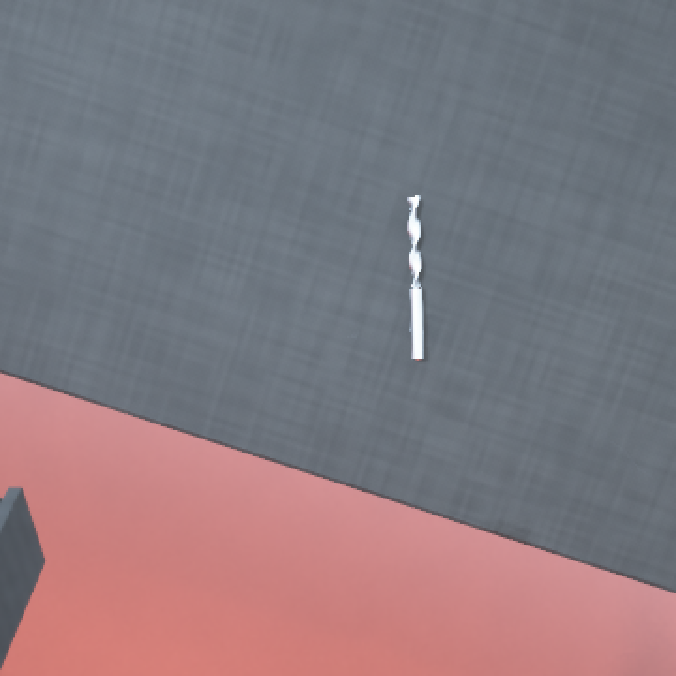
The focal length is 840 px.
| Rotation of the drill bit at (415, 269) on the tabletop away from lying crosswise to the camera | 88 degrees |
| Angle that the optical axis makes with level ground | 82 degrees |
